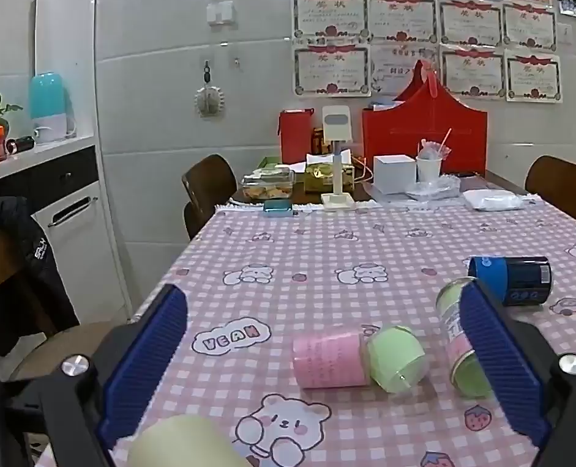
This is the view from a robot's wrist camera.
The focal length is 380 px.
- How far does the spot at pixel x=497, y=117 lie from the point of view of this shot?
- Roughly 1243 millimeters.
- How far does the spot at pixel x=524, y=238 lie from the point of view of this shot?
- Roughly 628 millimeters.
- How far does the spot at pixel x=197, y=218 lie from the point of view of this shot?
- Roughly 880 millimeters.
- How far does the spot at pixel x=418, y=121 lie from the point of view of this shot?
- Roughly 1095 millimeters.
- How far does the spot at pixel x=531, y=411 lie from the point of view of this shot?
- Roughly 66 millimeters.
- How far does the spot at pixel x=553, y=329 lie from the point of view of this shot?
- Roughly 375 millimeters.
